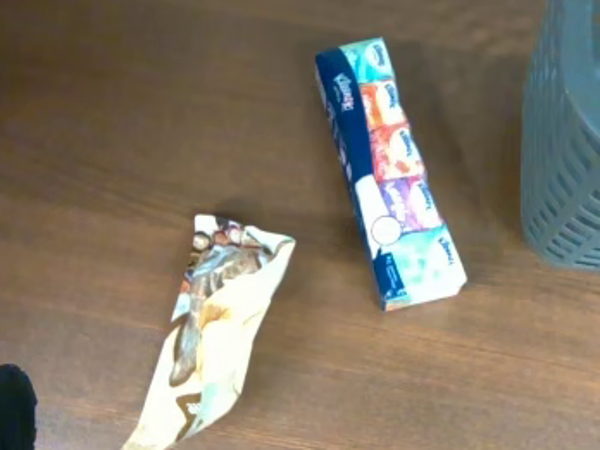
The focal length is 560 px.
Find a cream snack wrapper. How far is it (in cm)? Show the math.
Pixel: (240, 256)
Opposite edges: (172, 444), (246, 227)
Size in pixels = √((246 − 172)² + (444 − 227)²) = 229 px
Physical size ≈ 18.1 cm
Distance from the camera = focal length × physical size / size in pixels = 560 × 18.1 / 229 = 44.3 cm
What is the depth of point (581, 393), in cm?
48.8
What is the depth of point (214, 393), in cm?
43.8
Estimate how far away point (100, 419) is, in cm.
47.5
